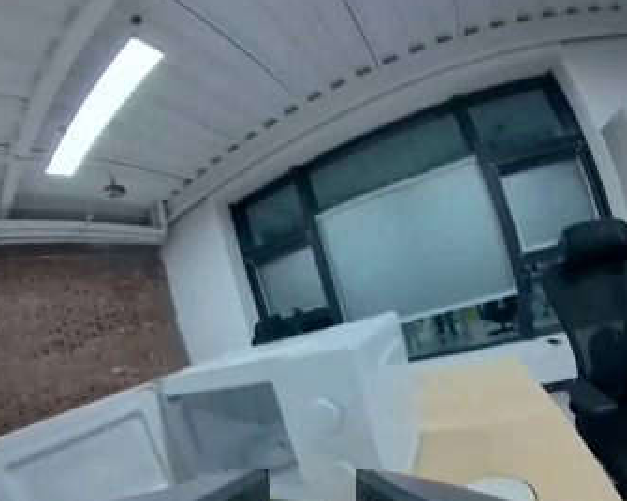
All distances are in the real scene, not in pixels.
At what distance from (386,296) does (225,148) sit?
2215 mm

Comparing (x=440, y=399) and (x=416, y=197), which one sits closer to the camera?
(x=440, y=399)

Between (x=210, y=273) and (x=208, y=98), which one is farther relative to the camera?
(x=210, y=273)

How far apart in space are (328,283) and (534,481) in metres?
2.667

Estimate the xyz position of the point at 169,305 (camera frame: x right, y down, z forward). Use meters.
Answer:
(-1.851, 0.637, 3.366)

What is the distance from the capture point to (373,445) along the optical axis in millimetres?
261

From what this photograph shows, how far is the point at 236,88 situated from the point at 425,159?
1793 mm

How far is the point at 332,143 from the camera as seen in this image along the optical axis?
2892 millimetres

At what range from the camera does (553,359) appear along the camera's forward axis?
1.651m

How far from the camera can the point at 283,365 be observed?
0.323 m

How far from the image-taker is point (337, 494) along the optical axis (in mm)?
269

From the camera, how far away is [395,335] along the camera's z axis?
0.479 m

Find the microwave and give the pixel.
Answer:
(283, 400)

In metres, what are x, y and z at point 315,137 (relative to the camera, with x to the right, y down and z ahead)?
(0.016, -1.080, 2.737)

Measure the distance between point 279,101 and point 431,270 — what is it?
2.046 meters

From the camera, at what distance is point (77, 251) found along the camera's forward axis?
2.603 m

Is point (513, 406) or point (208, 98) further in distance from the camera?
point (208, 98)

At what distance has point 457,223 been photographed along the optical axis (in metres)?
2.494
